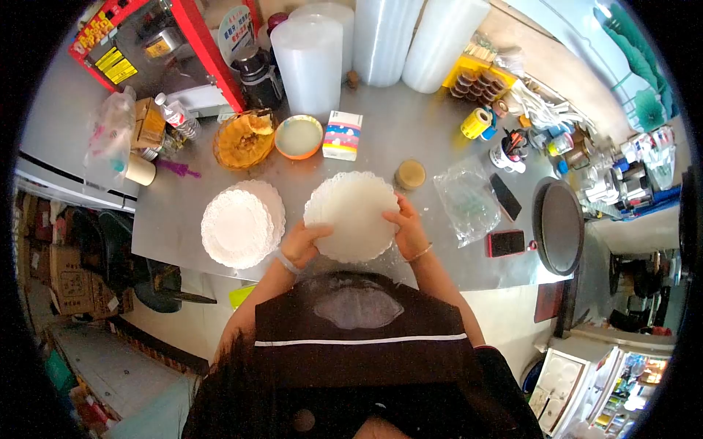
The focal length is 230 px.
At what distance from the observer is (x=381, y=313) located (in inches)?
10.57

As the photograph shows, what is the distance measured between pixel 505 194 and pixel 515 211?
68mm

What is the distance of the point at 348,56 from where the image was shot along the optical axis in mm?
532

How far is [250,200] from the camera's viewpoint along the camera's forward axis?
48.6cm

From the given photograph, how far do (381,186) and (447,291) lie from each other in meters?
0.228

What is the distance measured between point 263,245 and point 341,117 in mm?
366

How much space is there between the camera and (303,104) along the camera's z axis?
49.4 centimetres

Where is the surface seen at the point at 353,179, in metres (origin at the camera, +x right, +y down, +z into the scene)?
(0.000, -0.074, 0.383)

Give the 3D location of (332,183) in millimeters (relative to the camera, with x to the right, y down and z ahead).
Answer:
(-38, -65, 382)

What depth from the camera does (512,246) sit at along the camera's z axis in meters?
0.584

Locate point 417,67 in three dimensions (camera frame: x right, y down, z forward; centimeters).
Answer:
(19.3, -47.3, 54.9)

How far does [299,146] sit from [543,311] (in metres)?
2.108

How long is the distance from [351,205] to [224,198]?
0.333 metres

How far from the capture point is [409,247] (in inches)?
16.34

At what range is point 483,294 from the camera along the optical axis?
136.7 cm

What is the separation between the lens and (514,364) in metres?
1.282

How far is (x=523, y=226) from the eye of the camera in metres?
0.596
